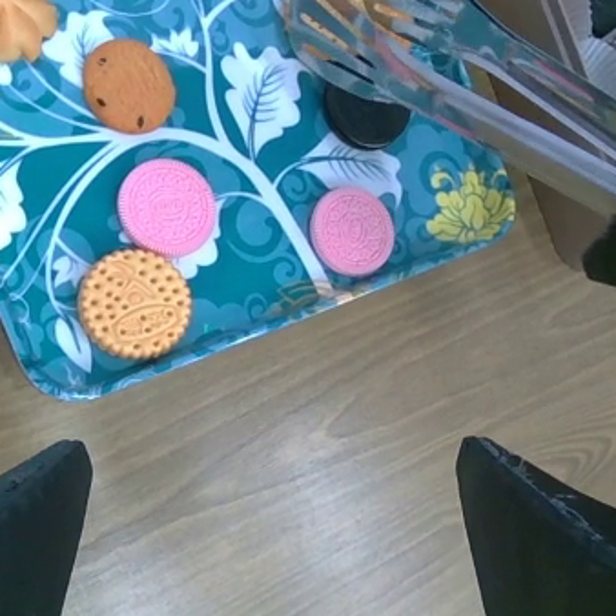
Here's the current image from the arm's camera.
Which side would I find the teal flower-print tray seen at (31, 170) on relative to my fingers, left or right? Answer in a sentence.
The lateral correction needed for the teal flower-print tray seen at (31, 170) is to the left.
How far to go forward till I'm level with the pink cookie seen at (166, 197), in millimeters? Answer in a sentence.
Projected onto the approach axis, the distance from the fingertips to the pink cookie seen at (166, 197) comes to 183 mm.
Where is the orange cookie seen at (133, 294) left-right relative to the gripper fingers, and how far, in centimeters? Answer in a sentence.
Lining my fingers up with the orange cookie seen at (133, 294) takes a sideways move of 6.0 cm left.
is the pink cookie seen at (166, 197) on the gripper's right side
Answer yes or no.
No
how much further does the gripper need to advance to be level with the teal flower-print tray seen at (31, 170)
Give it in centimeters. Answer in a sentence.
The gripper's remaining advance to be level with the teal flower-print tray seen at (31, 170) is 17.9 cm.
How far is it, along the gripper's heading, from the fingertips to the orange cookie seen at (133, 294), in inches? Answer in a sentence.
Looking down the gripper's axis, the fingertips are behind the orange cookie seen at (133, 294) by 5.4 in.
